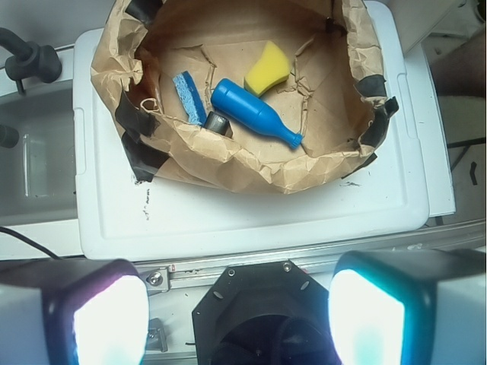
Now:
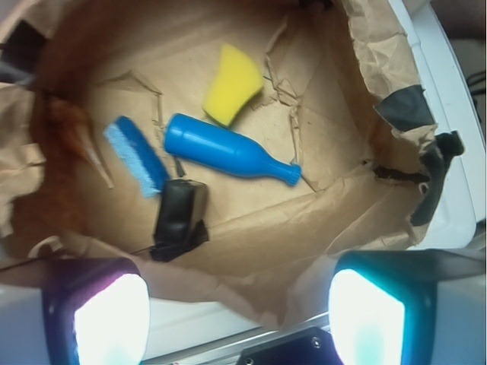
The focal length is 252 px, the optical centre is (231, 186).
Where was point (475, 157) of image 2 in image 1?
[436, 164]
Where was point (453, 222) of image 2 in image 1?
[410, 207]
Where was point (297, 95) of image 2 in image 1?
[311, 89]
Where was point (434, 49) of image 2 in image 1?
[417, 80]
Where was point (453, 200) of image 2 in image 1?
[413, 191]
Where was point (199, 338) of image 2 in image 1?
[196, 250]
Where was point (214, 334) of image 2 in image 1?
[208, 250]
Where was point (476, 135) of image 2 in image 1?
[440, 148]
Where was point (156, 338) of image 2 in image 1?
[162, 243]
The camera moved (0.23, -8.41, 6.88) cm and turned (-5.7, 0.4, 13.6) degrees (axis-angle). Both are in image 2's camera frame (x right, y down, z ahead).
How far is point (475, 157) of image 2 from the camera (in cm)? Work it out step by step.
Same point in image 1: (436, 164)
Lens distortion: too large to triangulate
Estimated depth ≈ 21.0 cm
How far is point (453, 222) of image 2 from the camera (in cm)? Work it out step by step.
Same point in image 1: (410, 207)
Lens distortion: too large to triangulate
Estimated depth ≈ 20.9 cm
